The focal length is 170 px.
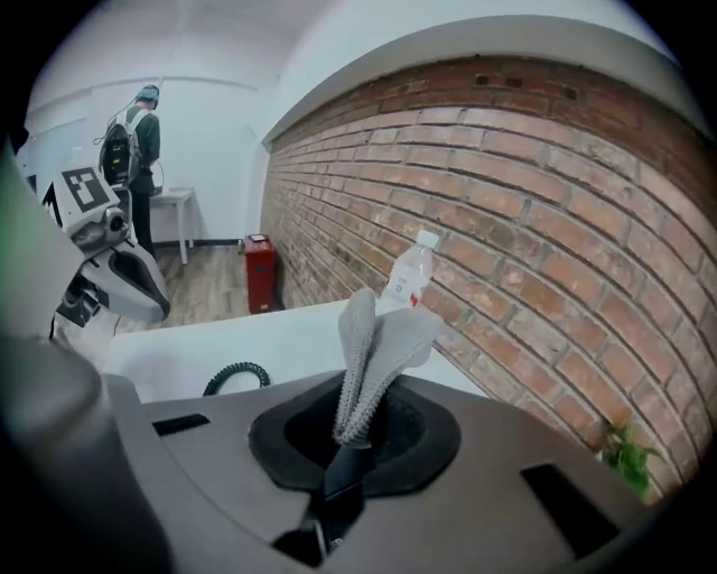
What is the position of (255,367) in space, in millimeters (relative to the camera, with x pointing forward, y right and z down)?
(200, -146, 112)

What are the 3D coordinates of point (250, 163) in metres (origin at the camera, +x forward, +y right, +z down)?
(1.635, -1.402, -1.570)

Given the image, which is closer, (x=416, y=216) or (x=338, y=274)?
(x=416, y=216)

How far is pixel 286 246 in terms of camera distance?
1.128 metres

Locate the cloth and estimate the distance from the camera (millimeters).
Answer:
(373, 343), 101 millimeters

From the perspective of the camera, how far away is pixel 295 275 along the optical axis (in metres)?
1.026

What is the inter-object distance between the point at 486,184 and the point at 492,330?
0.278 m

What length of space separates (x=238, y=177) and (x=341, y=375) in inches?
104.15

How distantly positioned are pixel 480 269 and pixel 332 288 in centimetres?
53.4

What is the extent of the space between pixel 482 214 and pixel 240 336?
0.487 meters

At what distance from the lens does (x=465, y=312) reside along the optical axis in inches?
12.20

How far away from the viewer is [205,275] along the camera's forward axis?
1429 mm

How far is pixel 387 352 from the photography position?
0.313 ft

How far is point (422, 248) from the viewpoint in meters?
0.250

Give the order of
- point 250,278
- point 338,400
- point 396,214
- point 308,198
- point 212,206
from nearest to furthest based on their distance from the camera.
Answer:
1. point 338,400
2. point 396,214
3. point 308,198
4. point 250,278
5. point 212,206

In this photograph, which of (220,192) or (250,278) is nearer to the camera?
(250,278)

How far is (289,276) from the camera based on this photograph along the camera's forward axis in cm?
111.1

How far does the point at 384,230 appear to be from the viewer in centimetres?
45.2
